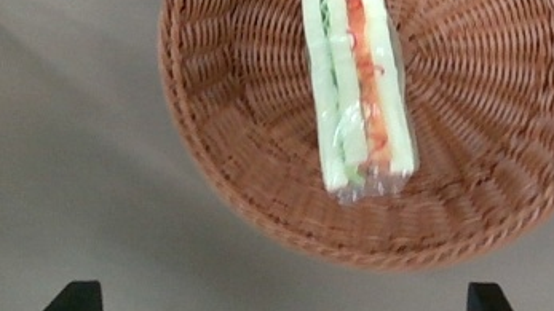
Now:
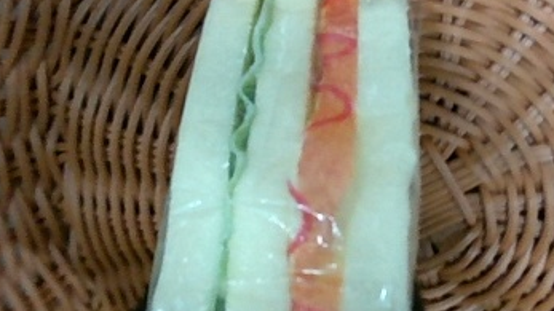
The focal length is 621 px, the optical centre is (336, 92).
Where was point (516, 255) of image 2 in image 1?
[442, 61]
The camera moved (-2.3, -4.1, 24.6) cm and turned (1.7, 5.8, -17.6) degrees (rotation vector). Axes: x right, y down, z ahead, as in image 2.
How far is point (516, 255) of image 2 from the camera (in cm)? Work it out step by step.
Match in image 1: (442, 61)
Lens distortion: small
With the camera's turn undone = (442, 61) rotated by (-1.7, -5.8, 17.6) degrees = (381, 103)
Disparity in y = 103 − 255 = -152 px
Pixels from centre = 103 − 92 = 11 px
Depth = (focal length × move down − pixels from centre × move ahead) / disparity = (621 × (-4.1) − 11 × 24.6) / (-152) = (-2546.1 − 270.6) / (-152) = -2816.7 / (-152) = 18.5 cm
